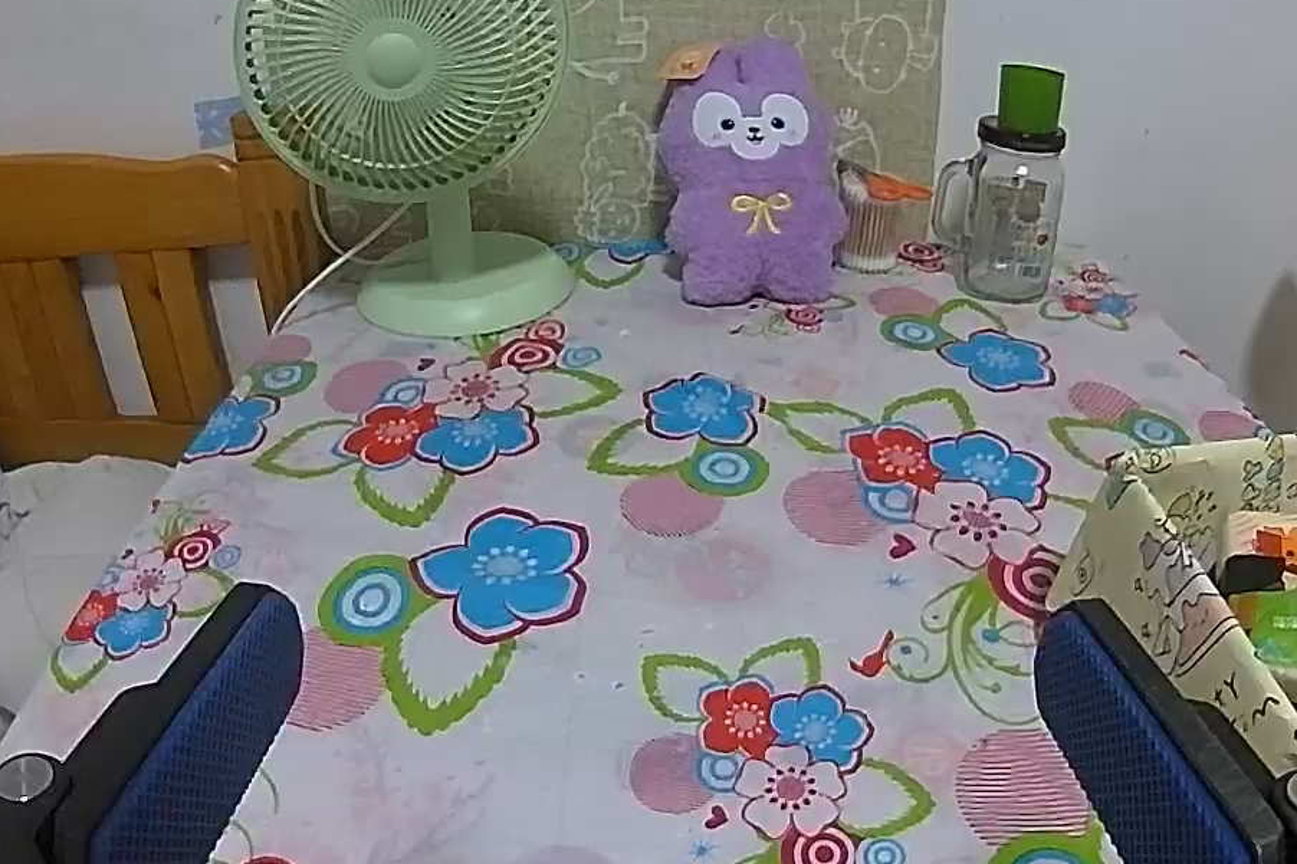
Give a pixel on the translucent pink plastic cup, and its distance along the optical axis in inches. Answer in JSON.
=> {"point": null, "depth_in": null}
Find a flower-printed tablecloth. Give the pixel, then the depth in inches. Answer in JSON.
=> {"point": [596, 628], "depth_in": 14.8}
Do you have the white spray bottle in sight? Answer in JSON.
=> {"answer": false}
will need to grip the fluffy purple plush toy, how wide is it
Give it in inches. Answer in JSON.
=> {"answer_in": 5.2}
